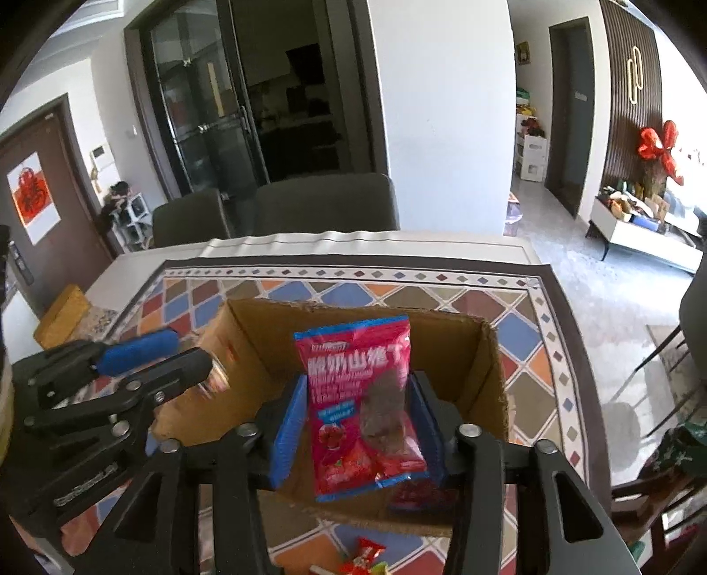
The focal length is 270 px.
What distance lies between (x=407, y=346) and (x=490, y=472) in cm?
7.4

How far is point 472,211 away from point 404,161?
0.422 meters

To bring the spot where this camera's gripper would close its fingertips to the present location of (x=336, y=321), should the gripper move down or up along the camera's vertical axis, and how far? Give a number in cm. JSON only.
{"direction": "up", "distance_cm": 2.3}

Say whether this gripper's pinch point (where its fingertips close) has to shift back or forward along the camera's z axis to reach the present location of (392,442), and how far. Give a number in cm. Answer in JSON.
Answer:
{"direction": "back", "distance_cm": 2.8}

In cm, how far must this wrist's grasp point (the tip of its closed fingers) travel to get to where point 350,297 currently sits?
31.8

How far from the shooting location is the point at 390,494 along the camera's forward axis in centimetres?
21.7

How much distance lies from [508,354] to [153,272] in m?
0.869

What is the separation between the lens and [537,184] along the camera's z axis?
2534mm

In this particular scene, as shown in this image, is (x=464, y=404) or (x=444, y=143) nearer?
(x=464, y=404)

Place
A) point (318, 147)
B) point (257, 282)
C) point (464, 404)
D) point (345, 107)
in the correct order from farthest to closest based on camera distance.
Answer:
point (318, 147) → point (345, 107) → point (257, 282) → point (464, 404)

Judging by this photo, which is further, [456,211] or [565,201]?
[565,201]

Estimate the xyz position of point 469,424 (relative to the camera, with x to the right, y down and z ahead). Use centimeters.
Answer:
(3.5, 3.8, 7.5)

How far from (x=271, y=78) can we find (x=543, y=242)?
3447 mm

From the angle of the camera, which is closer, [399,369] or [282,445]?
[282,445]

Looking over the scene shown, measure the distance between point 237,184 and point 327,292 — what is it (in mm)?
1477

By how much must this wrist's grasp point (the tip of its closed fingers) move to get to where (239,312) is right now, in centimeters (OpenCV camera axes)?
(-11.4, -2.9, 11.4)

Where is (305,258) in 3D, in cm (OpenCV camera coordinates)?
(-10.7, -9.6, 54.7)

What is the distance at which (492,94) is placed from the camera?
2.600 ft

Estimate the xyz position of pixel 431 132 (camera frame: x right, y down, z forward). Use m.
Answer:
(0.324, -0.761, 0.997)

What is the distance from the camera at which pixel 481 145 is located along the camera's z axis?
0.985 meters

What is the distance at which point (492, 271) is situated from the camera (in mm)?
445

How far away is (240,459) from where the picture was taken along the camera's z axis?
0.061 m

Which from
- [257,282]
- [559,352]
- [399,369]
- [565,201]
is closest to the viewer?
[399,369]

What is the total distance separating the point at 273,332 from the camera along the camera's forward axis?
0.251m

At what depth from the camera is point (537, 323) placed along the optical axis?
1.141 feet

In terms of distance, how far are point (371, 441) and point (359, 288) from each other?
0.364 metres

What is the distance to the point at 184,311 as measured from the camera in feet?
1.570
